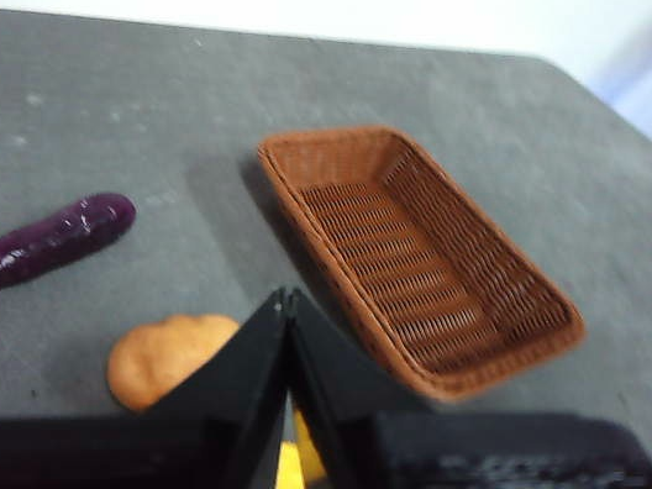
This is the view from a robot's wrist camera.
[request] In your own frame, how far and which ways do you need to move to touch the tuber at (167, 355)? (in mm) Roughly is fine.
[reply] 75 millimetres left, 144 millimetres down and 177 millimetres forward, relative to the hand.
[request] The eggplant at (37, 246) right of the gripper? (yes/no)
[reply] no
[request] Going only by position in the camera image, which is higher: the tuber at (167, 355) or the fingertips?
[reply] The fingertips are higher in the camera image.
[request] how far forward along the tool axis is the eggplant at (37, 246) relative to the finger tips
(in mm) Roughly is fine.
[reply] That'd be 258 millimetres.
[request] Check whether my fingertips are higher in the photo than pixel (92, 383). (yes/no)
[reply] Yes.
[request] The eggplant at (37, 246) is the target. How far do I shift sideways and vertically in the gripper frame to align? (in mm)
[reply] The sideways and vertical offset from the gripper's axis to the eggplant at (37, 246) is 183 millimetres left and 109 millimetres down.
